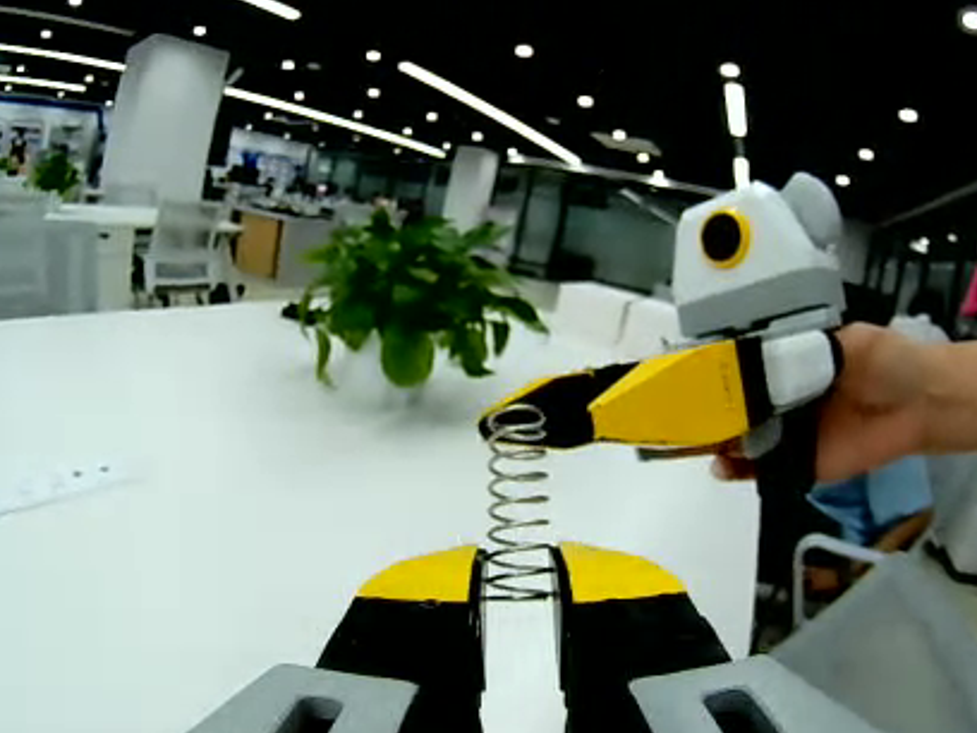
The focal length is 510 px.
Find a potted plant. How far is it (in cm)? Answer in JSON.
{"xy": [415, 288], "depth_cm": 65.1}
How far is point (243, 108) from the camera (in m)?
5.58
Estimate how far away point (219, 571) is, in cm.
32.7
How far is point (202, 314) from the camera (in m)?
0.98
